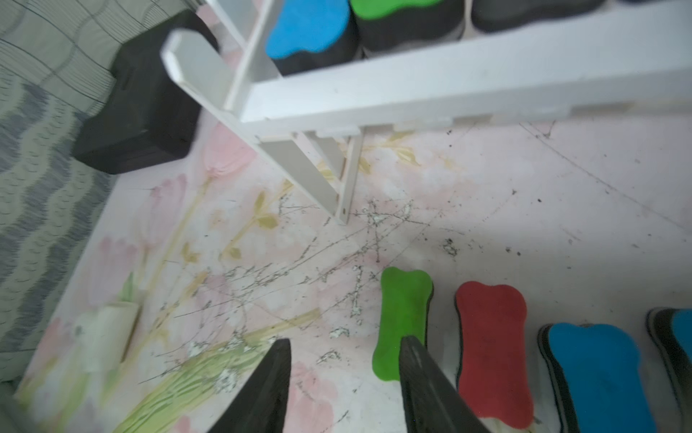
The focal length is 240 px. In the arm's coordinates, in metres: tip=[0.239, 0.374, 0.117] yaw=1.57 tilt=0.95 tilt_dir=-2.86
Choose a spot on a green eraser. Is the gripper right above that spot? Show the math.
Green eraser: at (402, 311)
Going straight down, the gripper lands at: (388, 342)
Offset right in the picture ~ 0.012 m
Offset up in the picture ~ 0.019 m
Picture right, in the arm's axes = (cos(yaw), sin(yaw)) = (cos(1.57), sin(1.57)) = (0.001, 1.000)
Picture up, in the arm's axes = (-sin(yaw), cos(yaw)) = (-1.000, 0.001)
Move = offset right * picture right + offset up * picture up = 0.012 * (0.001, 1.000) + 0.019 * (-1.000, 0.001) = (-0.019, 0.012) m
Target = tip + move = (0.239, 0.374) + (-0.019, 0.012) = (0.220, 0.386) m
Length of the move = sqrt((-0.019)**2 + 0.012**2) = 0.022 m
Lined up (within 0.02 m)? 0.022 >= 0.02, so no
